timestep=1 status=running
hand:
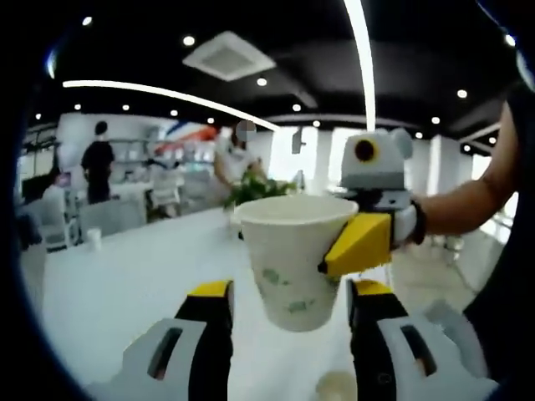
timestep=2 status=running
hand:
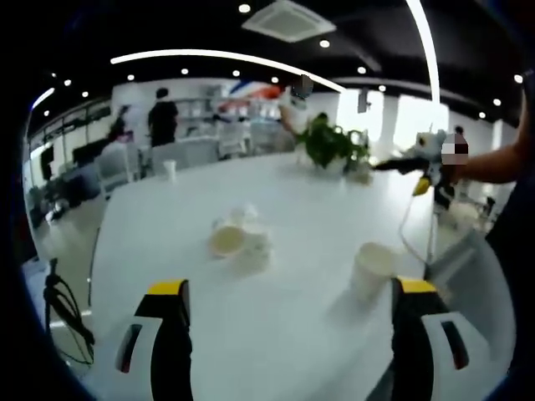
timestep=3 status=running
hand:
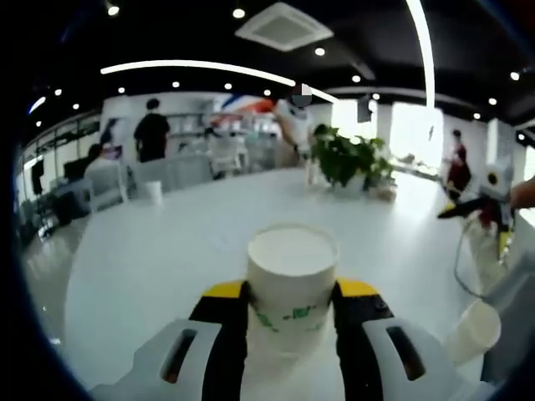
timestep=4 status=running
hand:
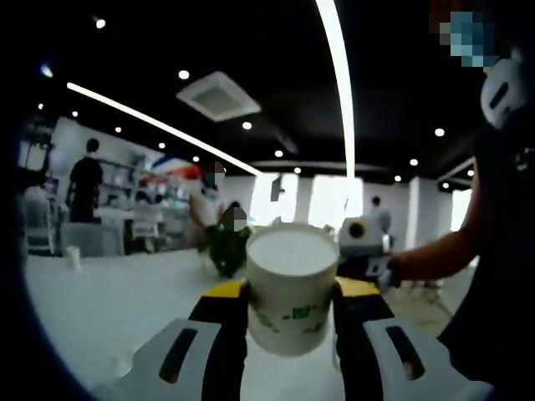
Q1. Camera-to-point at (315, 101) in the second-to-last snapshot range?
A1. 587 centimetres

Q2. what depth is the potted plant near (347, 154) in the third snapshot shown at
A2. 64 centimetres

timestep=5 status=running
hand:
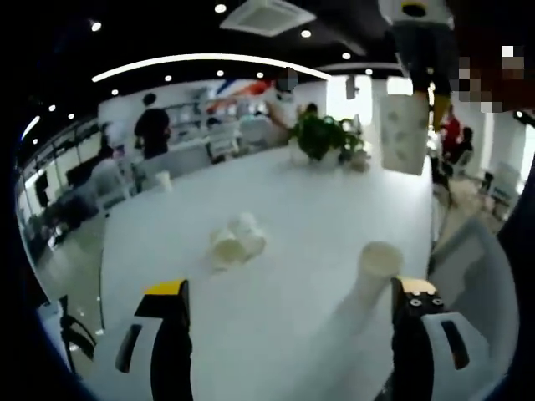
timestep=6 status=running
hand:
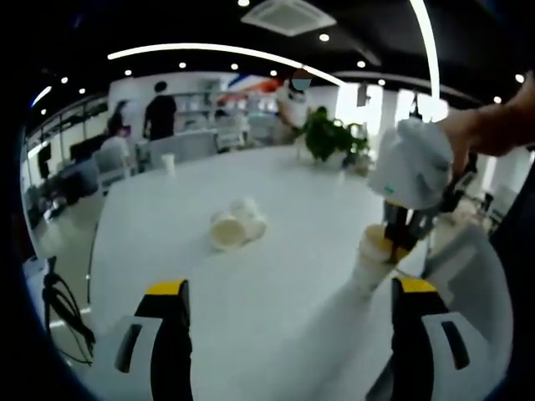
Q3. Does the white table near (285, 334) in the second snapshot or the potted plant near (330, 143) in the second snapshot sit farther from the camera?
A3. the potted plant

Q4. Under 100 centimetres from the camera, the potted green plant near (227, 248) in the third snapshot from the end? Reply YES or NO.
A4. YES

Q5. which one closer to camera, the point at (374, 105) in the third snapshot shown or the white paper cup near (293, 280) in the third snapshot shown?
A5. the white paper cup near (293, 280) in the third snapshot shown

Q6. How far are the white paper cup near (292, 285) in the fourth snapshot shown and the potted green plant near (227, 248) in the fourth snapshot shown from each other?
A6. 70 centimetres

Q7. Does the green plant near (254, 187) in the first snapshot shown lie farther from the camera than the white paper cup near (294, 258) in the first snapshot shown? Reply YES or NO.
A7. YES

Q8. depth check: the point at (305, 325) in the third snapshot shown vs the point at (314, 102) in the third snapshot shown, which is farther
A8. the point at (314, 102) in the third snapshot shown

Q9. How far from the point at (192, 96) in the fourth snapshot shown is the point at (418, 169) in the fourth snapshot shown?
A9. 525 centimetres

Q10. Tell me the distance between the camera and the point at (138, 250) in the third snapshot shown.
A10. 32 centimetres

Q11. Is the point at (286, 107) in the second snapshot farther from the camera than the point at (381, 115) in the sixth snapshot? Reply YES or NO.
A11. NO

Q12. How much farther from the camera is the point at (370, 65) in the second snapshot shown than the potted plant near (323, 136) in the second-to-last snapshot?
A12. 221 centimetres

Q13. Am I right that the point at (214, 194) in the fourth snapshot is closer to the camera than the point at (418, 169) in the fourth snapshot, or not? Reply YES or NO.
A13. YES

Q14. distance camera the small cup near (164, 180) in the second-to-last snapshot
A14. 74 centimetres

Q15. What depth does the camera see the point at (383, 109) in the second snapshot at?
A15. 433 centimetres

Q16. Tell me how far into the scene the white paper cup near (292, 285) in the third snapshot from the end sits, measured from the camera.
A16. 8 centimetres

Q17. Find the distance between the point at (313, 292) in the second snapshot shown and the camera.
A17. 29 centimetres

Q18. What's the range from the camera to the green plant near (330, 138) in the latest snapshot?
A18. 78 centimetres

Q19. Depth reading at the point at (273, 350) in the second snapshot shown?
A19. 18 centimetres

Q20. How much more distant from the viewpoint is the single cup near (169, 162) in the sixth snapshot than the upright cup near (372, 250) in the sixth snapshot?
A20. 52 centimetres

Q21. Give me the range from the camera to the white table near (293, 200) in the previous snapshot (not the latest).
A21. 60 centimetres

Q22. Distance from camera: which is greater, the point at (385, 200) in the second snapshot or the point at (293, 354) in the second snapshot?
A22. the point at (385, 200) in the second snapshot

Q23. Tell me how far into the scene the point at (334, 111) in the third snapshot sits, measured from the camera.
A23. 550 centimetres

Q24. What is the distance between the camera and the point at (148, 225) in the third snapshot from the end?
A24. 216 centimetres

